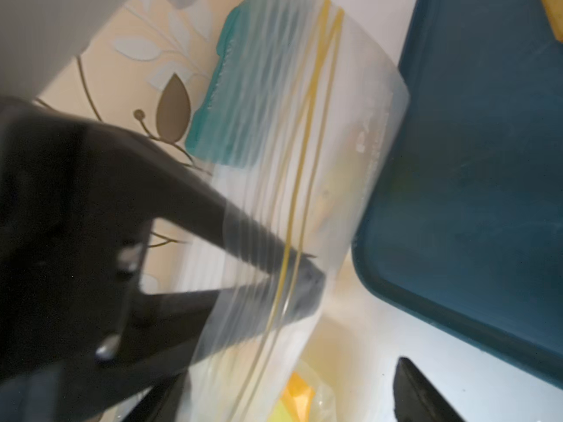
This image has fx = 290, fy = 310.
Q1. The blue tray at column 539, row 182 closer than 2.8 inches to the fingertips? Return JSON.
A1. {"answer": false}

